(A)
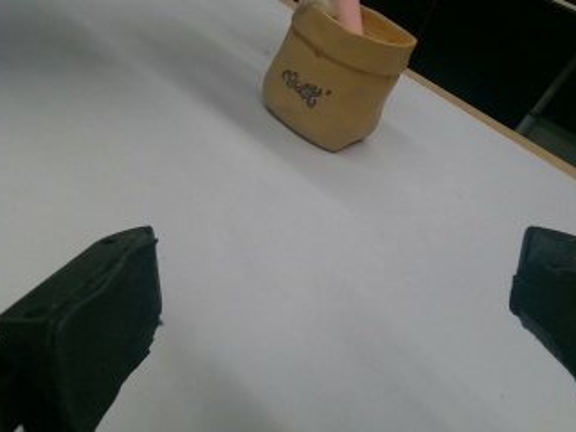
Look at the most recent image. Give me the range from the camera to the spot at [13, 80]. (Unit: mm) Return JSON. {"answer_mm": 225}
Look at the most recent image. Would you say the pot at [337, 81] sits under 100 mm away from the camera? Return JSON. {"answer": false}
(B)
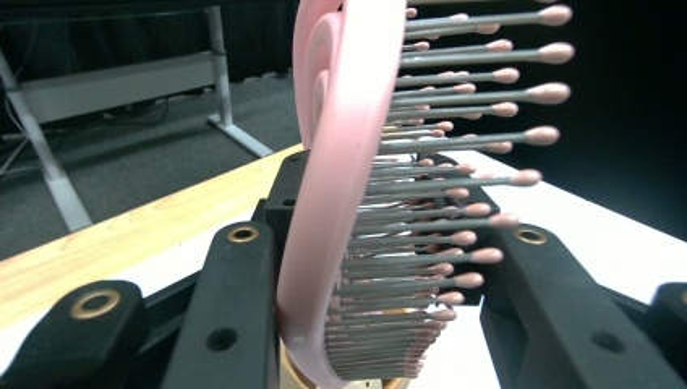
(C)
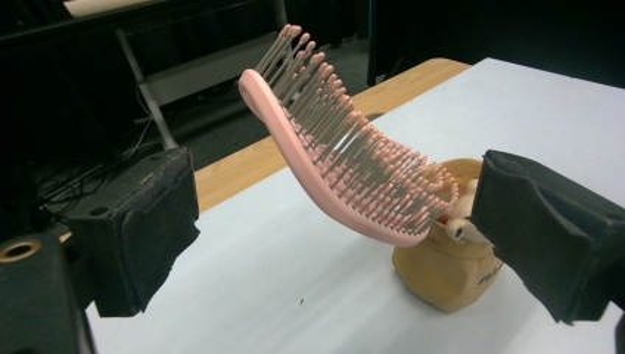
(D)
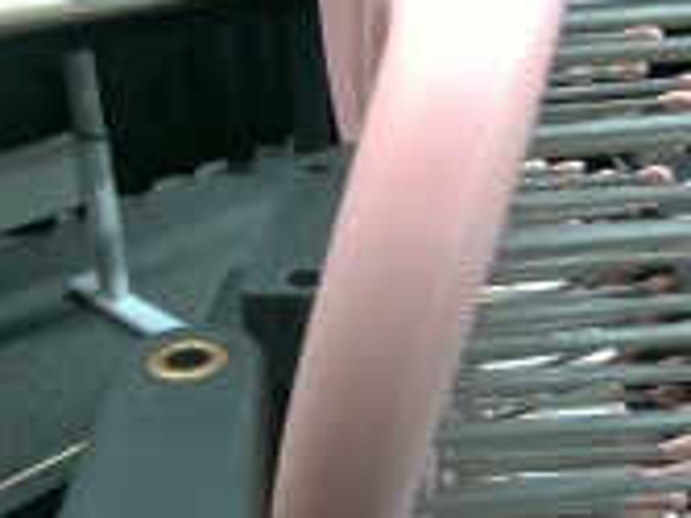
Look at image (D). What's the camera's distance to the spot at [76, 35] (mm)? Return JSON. {"answer_mm": 1166}
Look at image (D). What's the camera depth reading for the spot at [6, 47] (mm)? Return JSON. {"answer_mm": 1117}
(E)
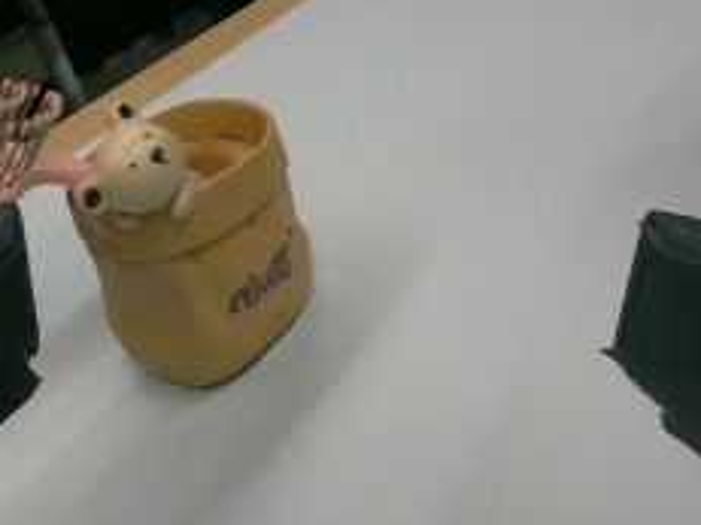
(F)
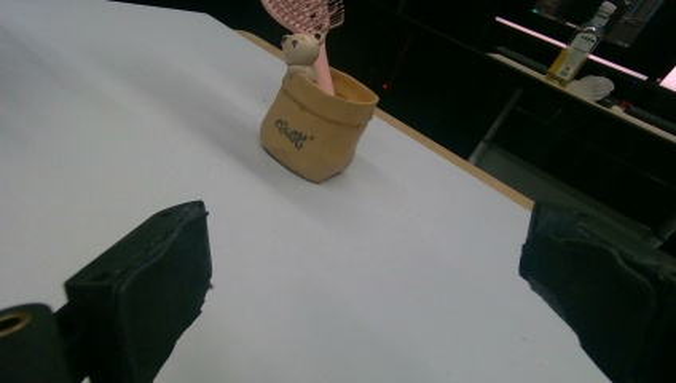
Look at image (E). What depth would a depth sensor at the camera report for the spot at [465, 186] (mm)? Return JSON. {"answer_mm": 315}
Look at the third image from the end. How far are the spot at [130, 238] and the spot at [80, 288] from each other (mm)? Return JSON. {"answer_mm": 309}
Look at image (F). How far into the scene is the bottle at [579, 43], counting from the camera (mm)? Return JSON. {"answer_mm": 1069}
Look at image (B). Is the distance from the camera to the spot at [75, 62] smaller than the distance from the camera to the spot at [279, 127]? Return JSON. {"answer": true}
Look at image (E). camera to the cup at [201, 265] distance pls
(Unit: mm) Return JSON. {"answer_mm": 210}
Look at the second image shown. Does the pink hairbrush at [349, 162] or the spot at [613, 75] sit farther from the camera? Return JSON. {"answer": "spot at [613, 75]"}
